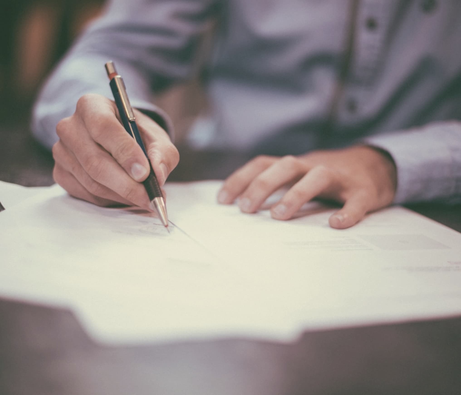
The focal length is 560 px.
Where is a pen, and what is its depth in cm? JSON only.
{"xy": [134, 133], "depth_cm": 41.0}
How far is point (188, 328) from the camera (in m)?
0.28
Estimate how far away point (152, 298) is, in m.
0.30
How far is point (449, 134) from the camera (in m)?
0.55
